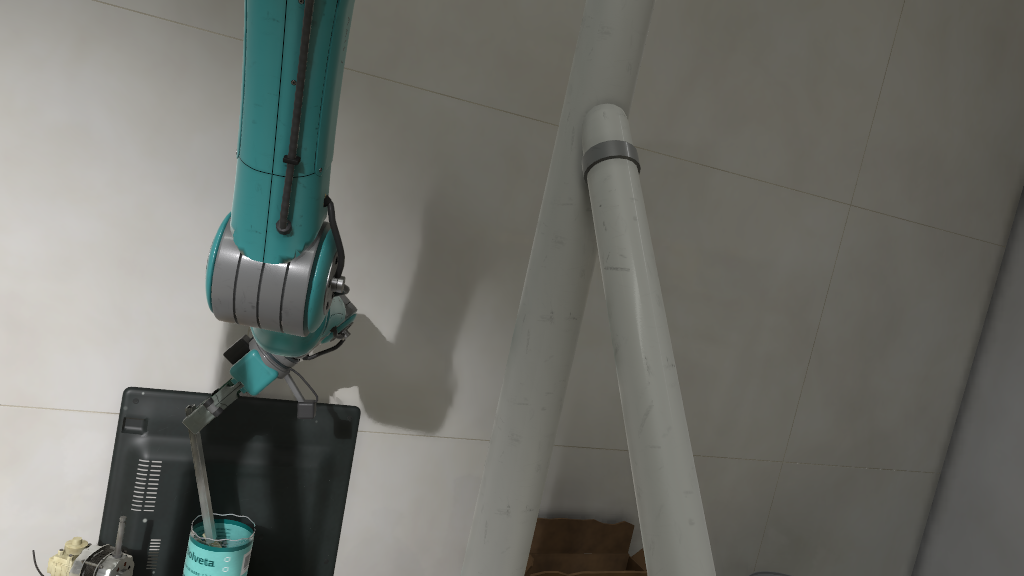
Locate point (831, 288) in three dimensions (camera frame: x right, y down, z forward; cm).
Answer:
(71.6, 0.1, 172.5)

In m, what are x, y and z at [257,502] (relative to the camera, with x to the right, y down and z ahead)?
(-0.416, 0.351, 1.259)

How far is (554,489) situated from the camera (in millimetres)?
1537

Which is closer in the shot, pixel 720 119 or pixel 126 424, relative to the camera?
pixel 126 424

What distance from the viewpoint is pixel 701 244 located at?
1.565 meters

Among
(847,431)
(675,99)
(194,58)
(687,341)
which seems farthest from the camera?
(847,431)

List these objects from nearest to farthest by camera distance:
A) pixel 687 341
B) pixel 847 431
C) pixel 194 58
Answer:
pixel 194 58 < pixel 687 341 < pixel 847 431

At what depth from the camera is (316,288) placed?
2.168 feet

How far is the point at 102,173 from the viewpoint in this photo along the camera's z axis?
1125mm

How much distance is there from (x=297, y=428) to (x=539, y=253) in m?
0.801

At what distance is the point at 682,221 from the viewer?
5.040 feet

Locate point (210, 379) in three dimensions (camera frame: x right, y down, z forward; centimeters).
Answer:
(-48.5, 14.7, 123.9)

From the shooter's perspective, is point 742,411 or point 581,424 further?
point 742,411

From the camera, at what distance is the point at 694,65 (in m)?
1.480

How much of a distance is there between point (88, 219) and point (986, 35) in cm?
188.7

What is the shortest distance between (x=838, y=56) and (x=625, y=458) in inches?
37.41

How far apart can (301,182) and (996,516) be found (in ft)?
6.314

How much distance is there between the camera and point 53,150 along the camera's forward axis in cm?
109.6

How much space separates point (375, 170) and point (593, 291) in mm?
481

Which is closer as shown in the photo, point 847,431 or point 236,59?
point 236,59

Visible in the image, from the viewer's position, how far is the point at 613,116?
0.607 meters

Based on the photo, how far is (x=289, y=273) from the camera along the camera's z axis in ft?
2.136

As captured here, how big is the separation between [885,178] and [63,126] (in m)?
1.606
